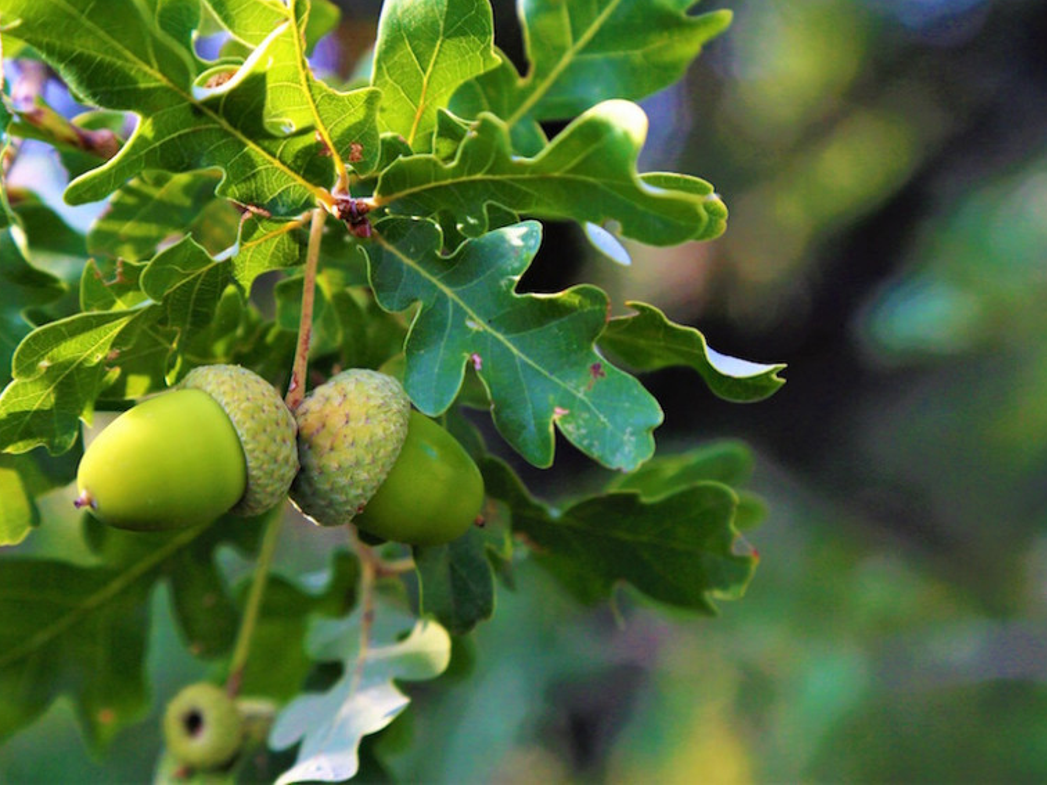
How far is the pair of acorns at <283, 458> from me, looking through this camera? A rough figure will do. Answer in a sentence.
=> The pair of acorns at <283, 458> lies at roughly 0.19m from the camera.
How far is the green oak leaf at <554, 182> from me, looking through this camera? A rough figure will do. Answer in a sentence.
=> The green oak leaf at <554, 182> lies at roughly 0.19m from the camera.
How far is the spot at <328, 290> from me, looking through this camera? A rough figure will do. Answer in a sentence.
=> The spot at <328, 290> lies at roughly 0.22m from the camera.
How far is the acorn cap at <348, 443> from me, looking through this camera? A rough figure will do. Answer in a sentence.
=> The acorn cap at <348, 443> lies at roughly 0.19m from the camera.
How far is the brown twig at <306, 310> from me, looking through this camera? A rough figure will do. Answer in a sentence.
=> The brown twig at <306, 310> lies at roughly 0.20m from the camera.
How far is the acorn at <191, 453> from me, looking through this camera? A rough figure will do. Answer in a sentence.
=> The acorn at <191, 453> lies at roughly 0.19m from the camera.
